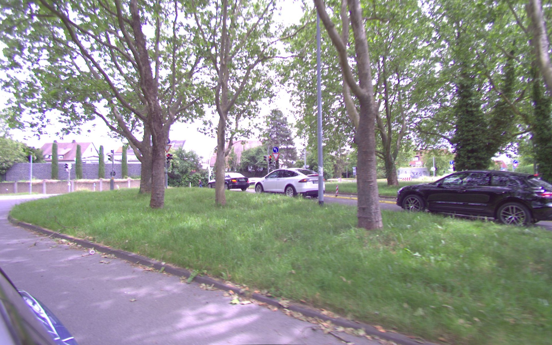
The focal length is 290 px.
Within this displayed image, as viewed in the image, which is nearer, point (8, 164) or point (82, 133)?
point (82, 133)

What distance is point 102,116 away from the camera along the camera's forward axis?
1816cm

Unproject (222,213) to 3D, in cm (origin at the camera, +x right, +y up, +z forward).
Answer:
(-155, -130, 912)

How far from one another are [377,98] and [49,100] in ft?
41.4

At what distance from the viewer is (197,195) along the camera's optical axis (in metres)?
14.9

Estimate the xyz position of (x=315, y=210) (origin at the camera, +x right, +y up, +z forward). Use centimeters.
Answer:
(149, -127, 974)

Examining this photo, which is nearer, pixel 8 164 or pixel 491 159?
pixel 491 159

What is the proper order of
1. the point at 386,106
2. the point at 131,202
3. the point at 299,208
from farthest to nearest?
the point at 386,106 > the point at 131,202 > the point at 299,208

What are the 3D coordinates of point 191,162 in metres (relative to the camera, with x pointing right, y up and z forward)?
(-13.75, 1.51, 49.39)

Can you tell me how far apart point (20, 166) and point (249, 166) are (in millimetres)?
37338

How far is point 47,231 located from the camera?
7157 millimetres

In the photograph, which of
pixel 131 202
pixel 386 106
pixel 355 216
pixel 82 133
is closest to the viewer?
pixel 355 216

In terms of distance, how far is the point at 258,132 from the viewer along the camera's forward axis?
41.5 ft

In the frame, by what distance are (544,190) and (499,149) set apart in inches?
642

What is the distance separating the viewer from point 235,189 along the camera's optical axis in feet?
54.2

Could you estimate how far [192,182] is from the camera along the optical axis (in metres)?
49.3

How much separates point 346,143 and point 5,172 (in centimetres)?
5326

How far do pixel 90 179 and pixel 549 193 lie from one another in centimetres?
5580

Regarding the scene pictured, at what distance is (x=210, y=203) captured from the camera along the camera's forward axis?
12122 millimetres

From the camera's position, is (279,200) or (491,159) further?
(491,159)

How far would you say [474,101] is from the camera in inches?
847

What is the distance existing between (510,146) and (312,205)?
24.1m

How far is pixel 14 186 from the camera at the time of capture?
43.7 m
